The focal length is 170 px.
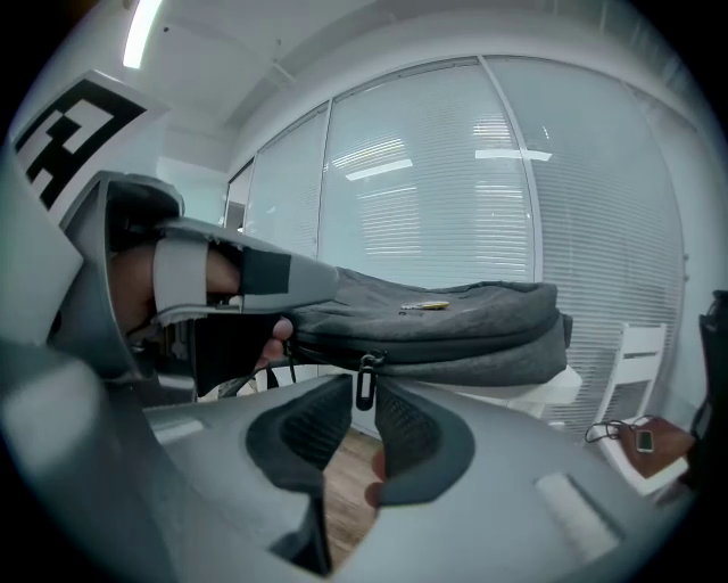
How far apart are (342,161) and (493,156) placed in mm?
844

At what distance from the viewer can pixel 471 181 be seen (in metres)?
0.618

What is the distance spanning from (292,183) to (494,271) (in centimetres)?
145.6

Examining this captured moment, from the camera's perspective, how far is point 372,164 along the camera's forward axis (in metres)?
0.844

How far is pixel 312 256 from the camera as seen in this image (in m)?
1.069

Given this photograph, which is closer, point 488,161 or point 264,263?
point 264,263

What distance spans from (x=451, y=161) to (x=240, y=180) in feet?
8.910

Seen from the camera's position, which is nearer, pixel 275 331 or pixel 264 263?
pixel 264 263

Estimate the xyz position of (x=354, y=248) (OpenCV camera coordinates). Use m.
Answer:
(-0.061, -0.223, 0.929)

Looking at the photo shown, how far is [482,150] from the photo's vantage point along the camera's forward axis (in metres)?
0.570

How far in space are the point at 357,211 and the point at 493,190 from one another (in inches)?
26.63

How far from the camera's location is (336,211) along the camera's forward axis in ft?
3.203

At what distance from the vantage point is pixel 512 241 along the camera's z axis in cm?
56.2

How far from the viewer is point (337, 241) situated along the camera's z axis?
982 millimetres

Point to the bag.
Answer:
(455, 325)

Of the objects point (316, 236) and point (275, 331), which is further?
point (316, 236)

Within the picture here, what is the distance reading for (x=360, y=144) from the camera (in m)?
0.873

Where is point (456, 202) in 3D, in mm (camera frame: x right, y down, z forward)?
(404, -386, 661)
